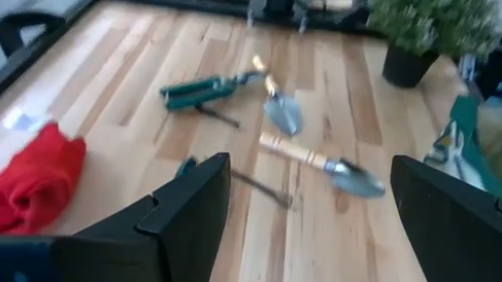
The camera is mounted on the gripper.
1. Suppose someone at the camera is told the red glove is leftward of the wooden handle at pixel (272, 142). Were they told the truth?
Yes
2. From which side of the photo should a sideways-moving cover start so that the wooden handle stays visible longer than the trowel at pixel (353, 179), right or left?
Right
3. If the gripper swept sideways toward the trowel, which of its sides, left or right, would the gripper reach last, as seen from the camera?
Right
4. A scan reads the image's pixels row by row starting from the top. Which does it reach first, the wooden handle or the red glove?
The wooden handle
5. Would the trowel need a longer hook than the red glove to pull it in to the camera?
Yes
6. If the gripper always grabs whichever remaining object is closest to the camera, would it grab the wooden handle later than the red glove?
Yes
